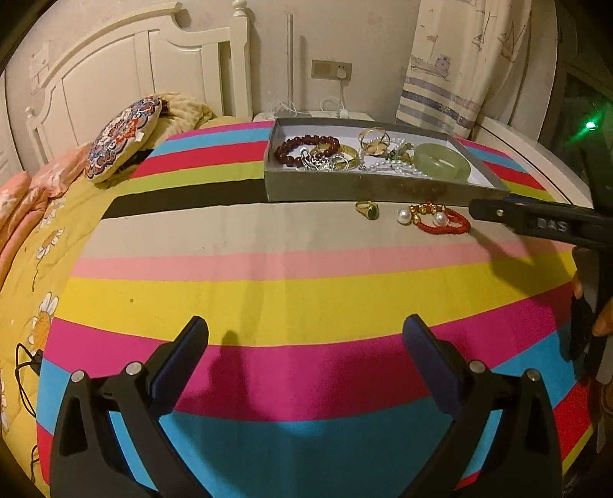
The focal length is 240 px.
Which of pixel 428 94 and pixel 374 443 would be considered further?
pixel 428 94

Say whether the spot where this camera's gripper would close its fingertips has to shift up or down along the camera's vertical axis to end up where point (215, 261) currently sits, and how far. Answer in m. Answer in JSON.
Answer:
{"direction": "up", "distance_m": 0.028}

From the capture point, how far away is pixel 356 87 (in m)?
0.862

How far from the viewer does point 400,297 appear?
0.483ft

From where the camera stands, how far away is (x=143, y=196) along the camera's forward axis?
22.8cm

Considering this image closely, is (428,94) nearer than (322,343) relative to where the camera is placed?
No

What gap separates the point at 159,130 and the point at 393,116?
3.364ft

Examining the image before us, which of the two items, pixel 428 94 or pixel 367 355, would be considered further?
pixel 428 94

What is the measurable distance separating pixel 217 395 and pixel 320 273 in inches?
4.01

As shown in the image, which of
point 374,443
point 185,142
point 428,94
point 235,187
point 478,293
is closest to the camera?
point 374,443

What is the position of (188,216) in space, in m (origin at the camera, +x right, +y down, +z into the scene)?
(-0.109, -0.034, 0.200)

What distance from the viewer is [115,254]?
0.548 feet

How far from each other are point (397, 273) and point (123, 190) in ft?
1.097

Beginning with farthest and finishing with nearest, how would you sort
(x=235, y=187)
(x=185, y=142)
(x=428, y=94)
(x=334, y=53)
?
(x=334, y=53), (x=428, y=94), (x=185, y=142), (x=235, y=187)

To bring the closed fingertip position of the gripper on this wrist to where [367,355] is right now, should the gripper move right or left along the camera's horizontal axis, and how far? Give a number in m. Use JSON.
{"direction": "right", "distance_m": 0.036}

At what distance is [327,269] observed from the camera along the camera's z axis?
0.162 m

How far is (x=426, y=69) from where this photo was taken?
54.9 centimetres

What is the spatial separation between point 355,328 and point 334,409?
0.164ft

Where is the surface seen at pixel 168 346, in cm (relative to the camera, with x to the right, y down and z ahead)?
(-5.5, 3.8, 7.8)

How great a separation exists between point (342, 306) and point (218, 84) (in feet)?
3.402

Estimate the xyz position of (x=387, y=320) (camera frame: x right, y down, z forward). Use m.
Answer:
(0.051, 0.042, 0.137)

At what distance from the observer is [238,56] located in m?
0.667

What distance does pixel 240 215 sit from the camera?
201mm

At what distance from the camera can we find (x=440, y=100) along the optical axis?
598mm

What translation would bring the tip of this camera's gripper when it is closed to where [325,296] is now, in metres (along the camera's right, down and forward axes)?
(0.013, -0.006, 0.018)

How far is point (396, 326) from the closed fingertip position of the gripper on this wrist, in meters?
0.058

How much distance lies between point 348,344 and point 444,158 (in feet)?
0.932
